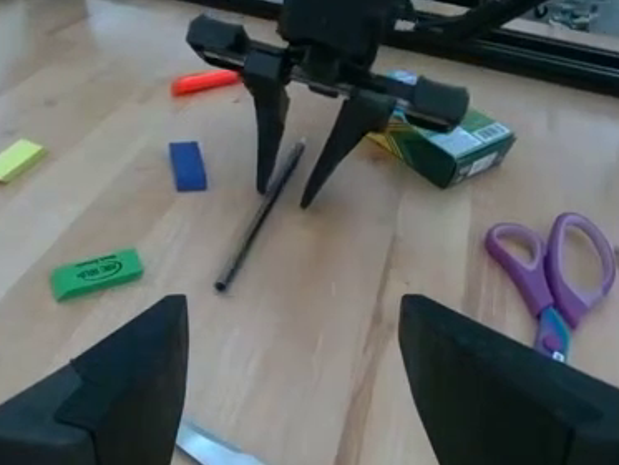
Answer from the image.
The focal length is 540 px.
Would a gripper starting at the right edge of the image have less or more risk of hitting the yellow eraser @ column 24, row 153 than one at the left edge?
Less.
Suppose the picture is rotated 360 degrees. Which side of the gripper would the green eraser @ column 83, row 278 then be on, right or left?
Left.
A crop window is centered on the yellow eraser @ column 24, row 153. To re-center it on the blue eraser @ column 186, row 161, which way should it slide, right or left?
Right.
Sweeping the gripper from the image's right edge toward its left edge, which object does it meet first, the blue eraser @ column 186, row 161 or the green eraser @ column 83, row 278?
The blue eraser.
